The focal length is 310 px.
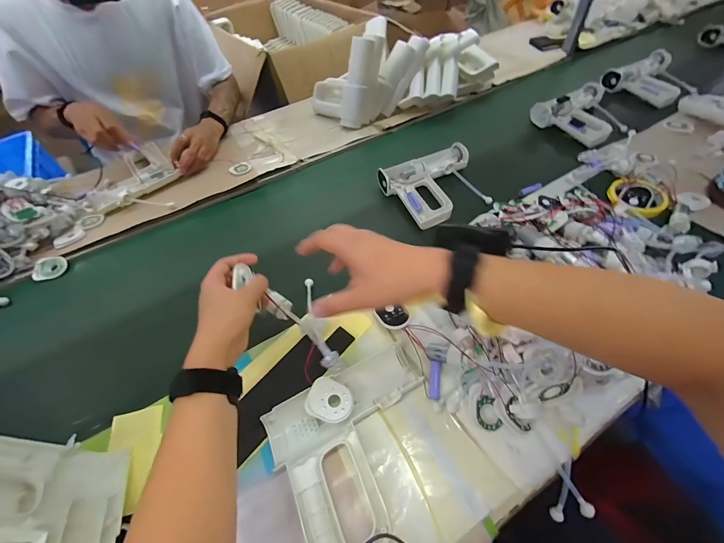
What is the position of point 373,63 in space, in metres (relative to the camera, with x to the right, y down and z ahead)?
(0.031, -0.549, 0.825)

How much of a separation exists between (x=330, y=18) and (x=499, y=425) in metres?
1.569

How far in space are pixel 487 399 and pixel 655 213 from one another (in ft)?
1.574

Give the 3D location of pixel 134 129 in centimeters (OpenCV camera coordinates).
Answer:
(-66.7, -41.6, 91.8)

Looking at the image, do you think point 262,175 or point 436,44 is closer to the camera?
point 262,175

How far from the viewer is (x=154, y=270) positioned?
1.981ft

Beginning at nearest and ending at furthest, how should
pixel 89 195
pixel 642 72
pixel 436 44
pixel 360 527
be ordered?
pixel 360 527
pixel 89 195
pixel 436 44
pixel 642 72

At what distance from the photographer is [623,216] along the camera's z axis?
58.1 cm

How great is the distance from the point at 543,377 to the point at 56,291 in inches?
33.35

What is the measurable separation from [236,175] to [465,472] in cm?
77.0

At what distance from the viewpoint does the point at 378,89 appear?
86.5 cm

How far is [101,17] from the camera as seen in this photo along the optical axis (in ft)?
2.472

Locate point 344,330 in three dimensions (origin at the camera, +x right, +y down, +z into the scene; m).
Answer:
(-0.026, 0.089, 0.473)

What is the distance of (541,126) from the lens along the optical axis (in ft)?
2.829

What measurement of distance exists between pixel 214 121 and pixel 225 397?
0.857 m

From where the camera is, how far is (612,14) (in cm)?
151.2

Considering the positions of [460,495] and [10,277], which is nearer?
[460,495]

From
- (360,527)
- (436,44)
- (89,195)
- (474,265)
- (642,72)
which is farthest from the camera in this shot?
(642,72)

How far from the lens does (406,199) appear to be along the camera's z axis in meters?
0.657

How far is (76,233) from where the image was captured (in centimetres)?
68.0

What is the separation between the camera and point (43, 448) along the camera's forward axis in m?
0.337

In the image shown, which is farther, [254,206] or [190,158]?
[190,158]

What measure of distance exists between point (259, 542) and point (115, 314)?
450mm
